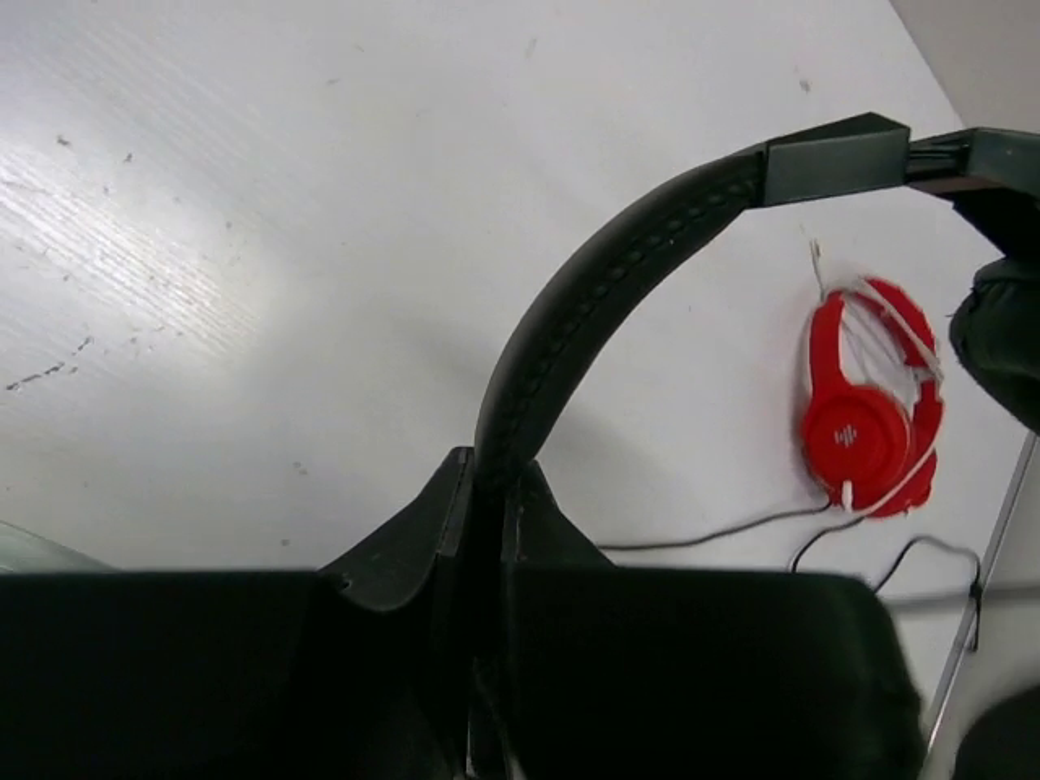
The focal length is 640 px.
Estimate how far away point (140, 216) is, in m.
0.30
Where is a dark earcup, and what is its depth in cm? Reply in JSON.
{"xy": [995, 329], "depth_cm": 12.9}
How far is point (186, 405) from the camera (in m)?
0.32
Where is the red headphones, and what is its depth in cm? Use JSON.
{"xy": [868, 450], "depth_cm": 48.9}
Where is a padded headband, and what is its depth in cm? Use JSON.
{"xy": [977, 169], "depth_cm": 10.5}
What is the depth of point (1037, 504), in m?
0.79
